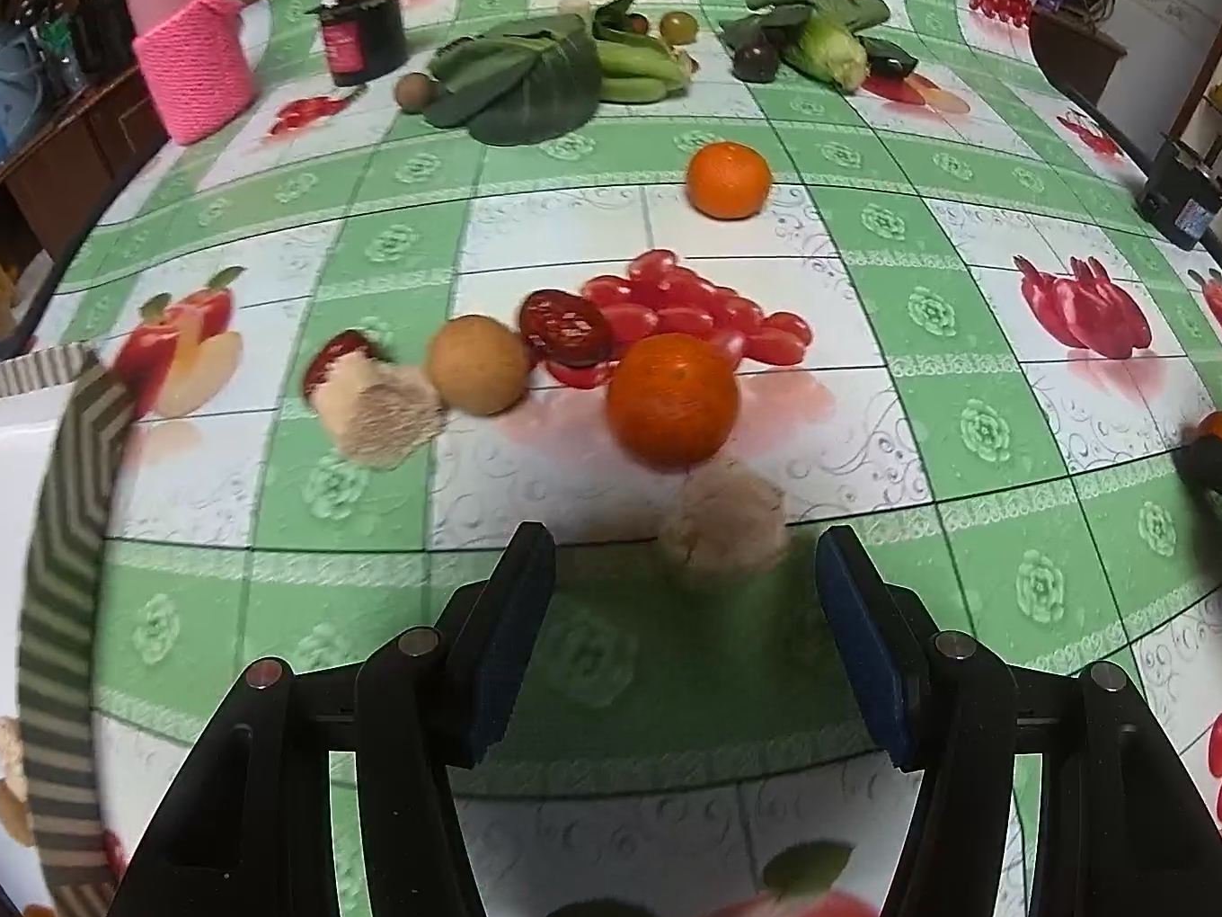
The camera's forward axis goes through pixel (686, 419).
Question: Compute the position of the rough beige ball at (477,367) relative to the camera in meters. Axis convention: x right, y down, z forward.
Answer: (-0.051, -0.009, 0.131)

